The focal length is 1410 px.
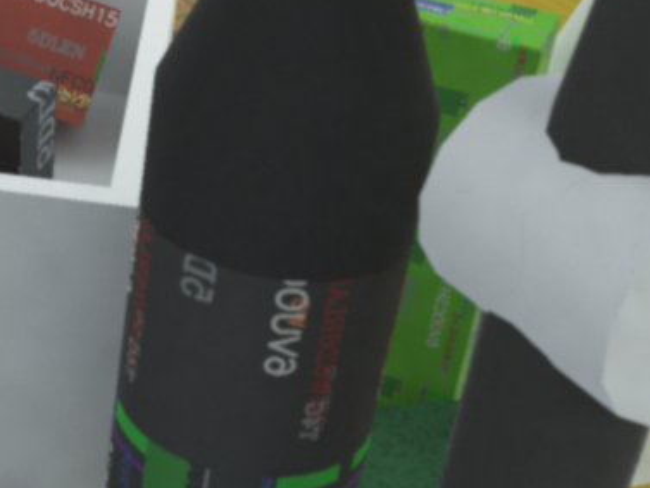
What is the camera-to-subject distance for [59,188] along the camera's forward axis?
44.3 cm

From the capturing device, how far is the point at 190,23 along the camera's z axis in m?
0.35

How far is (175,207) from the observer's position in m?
0.36

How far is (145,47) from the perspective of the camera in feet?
1.85

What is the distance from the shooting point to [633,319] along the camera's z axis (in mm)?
275

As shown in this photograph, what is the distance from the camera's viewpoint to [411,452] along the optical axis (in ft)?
1.62

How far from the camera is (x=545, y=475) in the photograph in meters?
0.31

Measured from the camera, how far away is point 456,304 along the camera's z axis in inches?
20.30

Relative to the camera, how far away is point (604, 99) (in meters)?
0.28
